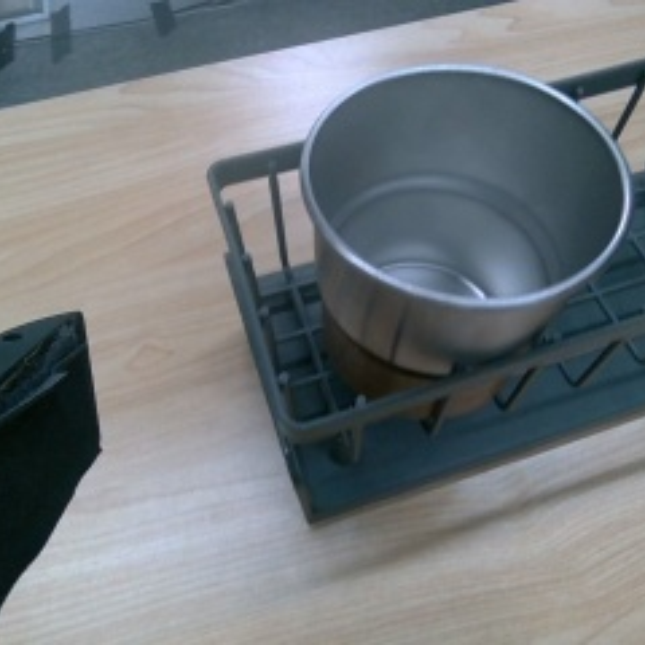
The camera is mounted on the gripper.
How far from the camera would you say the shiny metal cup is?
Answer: 185 millimeters
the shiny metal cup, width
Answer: 77 millimeters
